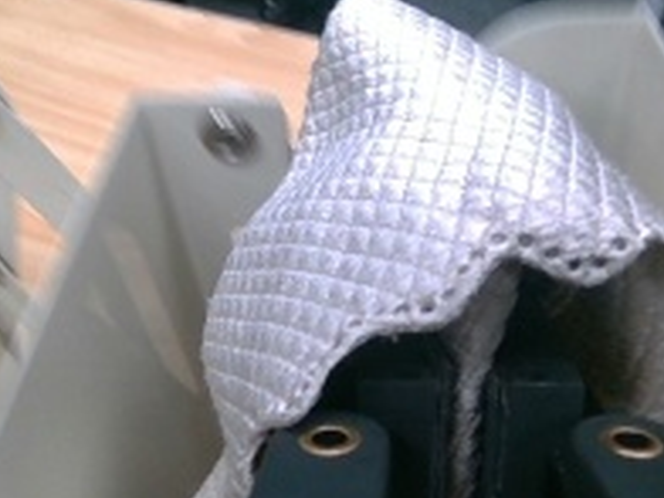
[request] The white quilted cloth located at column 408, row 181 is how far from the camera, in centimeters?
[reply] 8.4 centimeters
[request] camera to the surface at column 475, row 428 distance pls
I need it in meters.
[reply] 0.085 meters
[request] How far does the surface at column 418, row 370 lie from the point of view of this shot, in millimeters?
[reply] 81 millimeters
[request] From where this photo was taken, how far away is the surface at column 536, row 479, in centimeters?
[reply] 7.7 centimeters
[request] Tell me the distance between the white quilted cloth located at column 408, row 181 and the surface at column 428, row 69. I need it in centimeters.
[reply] 1.9 centimeters
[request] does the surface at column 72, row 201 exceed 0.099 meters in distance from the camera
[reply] yes
